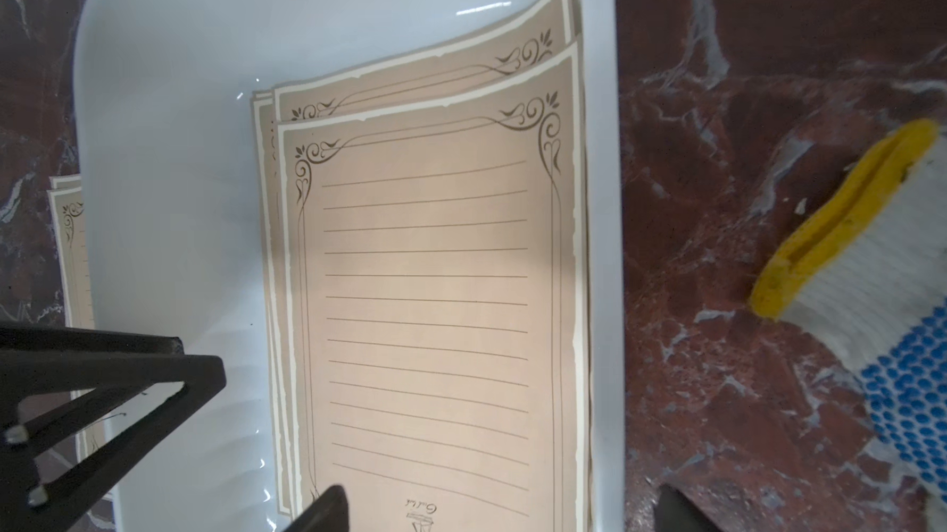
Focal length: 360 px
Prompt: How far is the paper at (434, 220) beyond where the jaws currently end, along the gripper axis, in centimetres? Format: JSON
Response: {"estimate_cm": 12.0}

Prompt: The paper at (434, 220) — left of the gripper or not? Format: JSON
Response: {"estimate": true}

